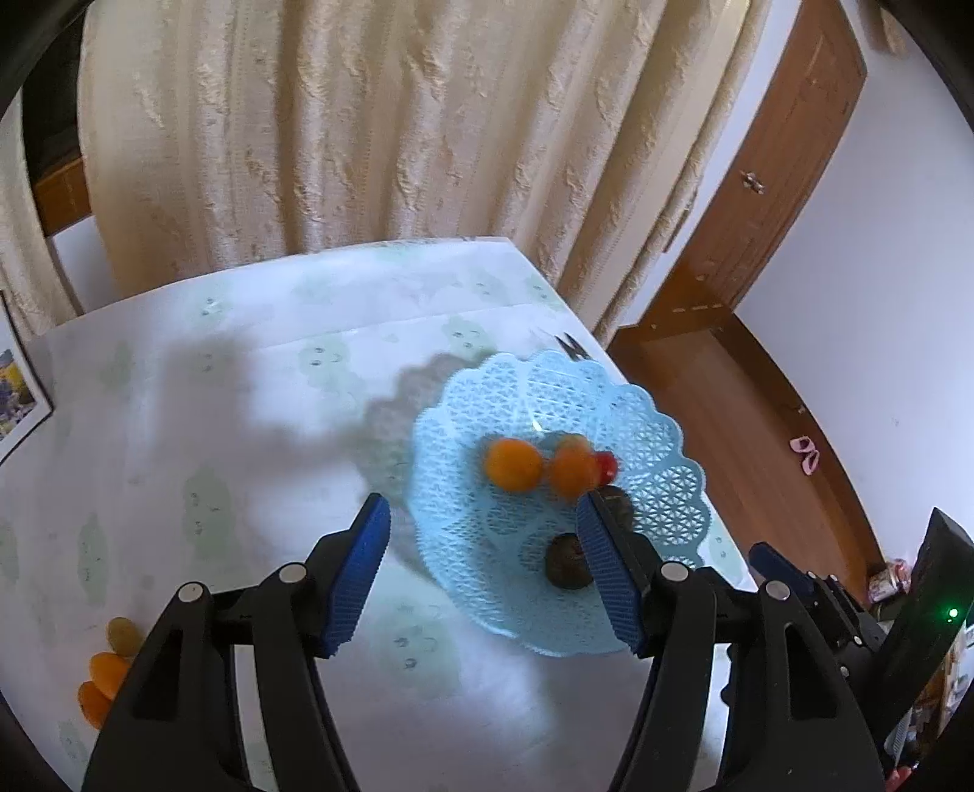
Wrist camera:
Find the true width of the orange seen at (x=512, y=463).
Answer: It measures about 1.6 inches.
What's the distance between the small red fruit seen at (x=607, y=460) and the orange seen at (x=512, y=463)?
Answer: About 3.1 inches.
